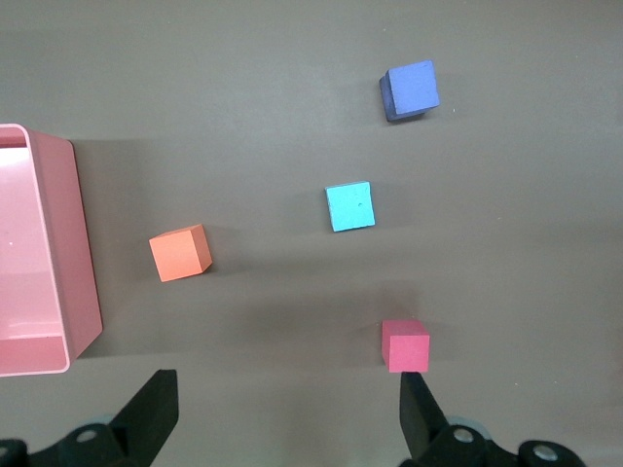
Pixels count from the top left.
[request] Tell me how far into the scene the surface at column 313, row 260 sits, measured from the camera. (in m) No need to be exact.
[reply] 0.59 m, roughly.
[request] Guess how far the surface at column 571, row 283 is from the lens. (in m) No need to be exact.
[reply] 0.60 m, roughly.
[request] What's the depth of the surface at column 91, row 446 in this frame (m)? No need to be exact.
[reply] It's roughly 0.10 m from the lens.
